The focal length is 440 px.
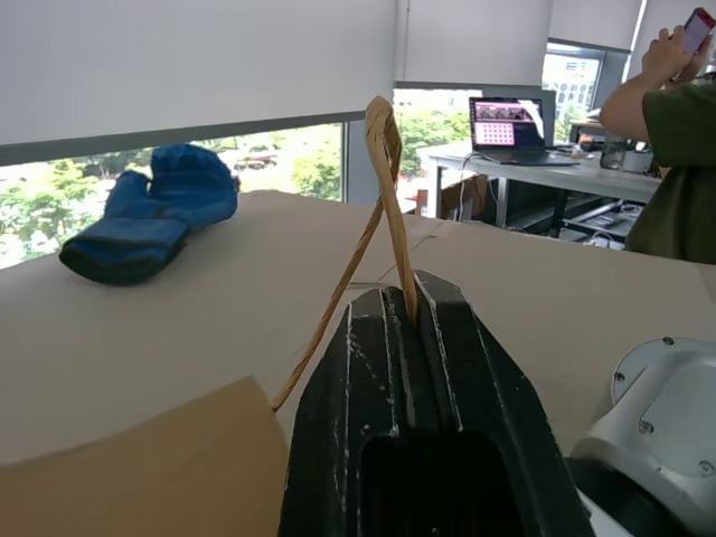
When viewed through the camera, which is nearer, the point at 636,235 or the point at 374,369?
the point at 374,369

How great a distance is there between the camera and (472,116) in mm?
1249

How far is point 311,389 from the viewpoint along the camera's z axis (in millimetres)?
67

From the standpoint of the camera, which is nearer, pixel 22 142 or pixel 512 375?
pixel 512 375

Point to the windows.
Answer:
(281,168)

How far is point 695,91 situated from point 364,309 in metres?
1.00

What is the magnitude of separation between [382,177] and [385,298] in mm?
23

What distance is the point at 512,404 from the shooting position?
0.06m

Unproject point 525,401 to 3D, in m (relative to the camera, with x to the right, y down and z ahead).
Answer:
(0.023, 0.019, 0.062)

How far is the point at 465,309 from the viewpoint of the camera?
7.5 cm

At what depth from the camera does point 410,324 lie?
7.5 centimetres

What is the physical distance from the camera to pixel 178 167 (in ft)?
2.22

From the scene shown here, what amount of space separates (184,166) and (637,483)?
2.222 feet

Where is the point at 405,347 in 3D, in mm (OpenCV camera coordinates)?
(7, 12, 70)

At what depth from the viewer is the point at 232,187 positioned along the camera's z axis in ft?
2.29

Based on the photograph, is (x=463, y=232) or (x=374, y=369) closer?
(x=374, y=369)

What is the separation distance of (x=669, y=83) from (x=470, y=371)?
3.503 feet

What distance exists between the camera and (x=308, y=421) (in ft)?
0.20
